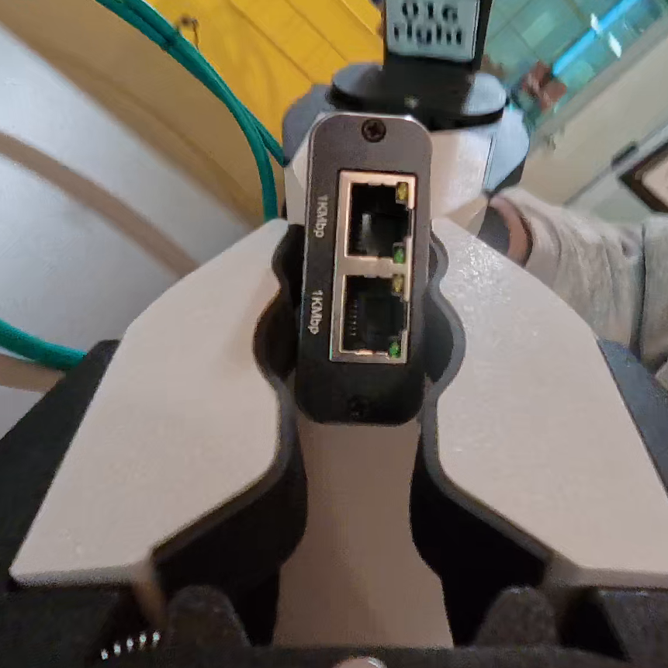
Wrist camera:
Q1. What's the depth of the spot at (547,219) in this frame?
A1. 40.1 centimeters

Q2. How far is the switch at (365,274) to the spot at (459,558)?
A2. 5.0 centimeters

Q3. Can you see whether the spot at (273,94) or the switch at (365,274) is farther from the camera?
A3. the spot at (273,94)

